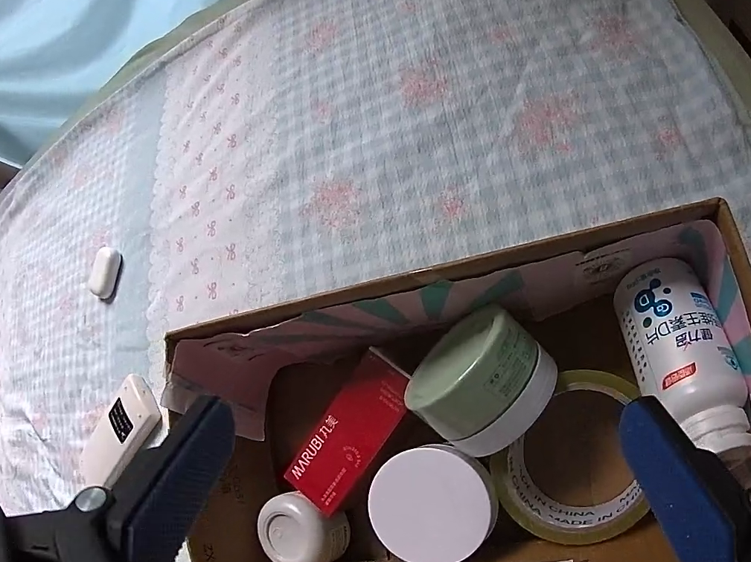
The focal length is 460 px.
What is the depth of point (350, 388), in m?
0.26
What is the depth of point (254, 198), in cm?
38.3
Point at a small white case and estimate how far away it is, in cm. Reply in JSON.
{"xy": [105, 270], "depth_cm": 42.2}
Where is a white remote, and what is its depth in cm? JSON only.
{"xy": [121, 429], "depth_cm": 35.6}
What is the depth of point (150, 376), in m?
0.38
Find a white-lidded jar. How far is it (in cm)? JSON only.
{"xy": [431, 507], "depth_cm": 21.4}
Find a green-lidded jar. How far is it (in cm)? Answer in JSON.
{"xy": [483, 380], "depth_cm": 19.3}
